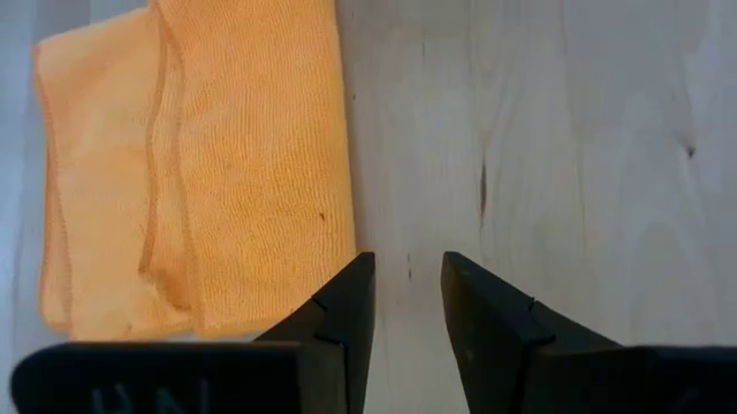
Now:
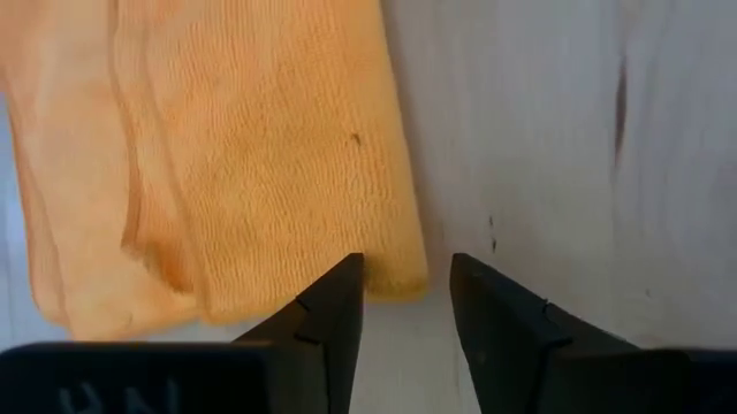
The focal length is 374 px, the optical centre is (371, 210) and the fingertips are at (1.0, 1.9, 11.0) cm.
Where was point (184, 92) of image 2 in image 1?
[204, 168]
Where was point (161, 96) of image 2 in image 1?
[186, 168]
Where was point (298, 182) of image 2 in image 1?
[280, 240]
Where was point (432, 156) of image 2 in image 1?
[370, 223]
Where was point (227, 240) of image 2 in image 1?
[222, 276]
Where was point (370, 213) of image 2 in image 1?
[324, 264]
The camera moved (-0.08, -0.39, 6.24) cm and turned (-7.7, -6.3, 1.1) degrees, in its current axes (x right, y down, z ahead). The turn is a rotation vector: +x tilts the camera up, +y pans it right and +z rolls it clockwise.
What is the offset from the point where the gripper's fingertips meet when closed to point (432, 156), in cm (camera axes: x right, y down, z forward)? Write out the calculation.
Match in image 1: (370, 223)
Lens distortion: small
Without the rotation = (370, 223) rotated by (7.7, 6.3, -1.1) degrees = (411, 172)
Disparity in x = 411 - 432 = -21 px
Pixels from centre = 411 - 371 = 40 px
Depth = (focal length · move right - pixels from centre · move ahead) / disparity = (374 · (-0.08) - 40 · 6.24) / (-21) = (-29.92 - 249.6) / (-21) = -279.52 / (-21) = 13.3 cm
Right of the camera = (x - centre x) · depth / focal length = (432 - 371) · 13.3 / 374 = 2.2 cm
Down from the camera = (y - centre y) · depth / focal length = (156 - 210) · 13.3 / 374 = -1.9 cm
Offset = (right, down, depth) - fingertips = (2.2, -1.9, 13.3) - (1.0, 1.9, 11.0) = (1.2, -3.8, 2.3) cm
Would closing now pinch that exact spot? no
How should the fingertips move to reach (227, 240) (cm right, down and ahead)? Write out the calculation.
Match in image 1: (222, 276)
Lens distortion: small
Without the rotation = (222, 276) rotated by (7.7, 6.3, -1.1) degrees = (270, 226)
Disparity in x = 270 - 227 = 43 px
Pixels from centre = 270 - 371 = -101 px
Depth = (focal length · move right - pixels from centre · move ahead) / disparity = (374 · (-0.08) - (-101) · 6.24) / 43 = (-29.92 - (-630.24)) / 43 = 600.32 / 43 = 14.0 cm
Right of the camera = (x - centre x) · depth / focal length = (227 - 371) · 14.0 / 374 = -5.4 cm
Down from the camera = (y - centre y) · depth / focal length = (240 - 210) · 14.0 / 374 = 1.1 cm
Offset = (right, down, depth) - fingertips = (-5.4, 1.1, 14.0) - (1.0, 1.9, 11.0) = (-6.4, -0.8, 3.0) cm
Would closing now pinch that exact spot? no
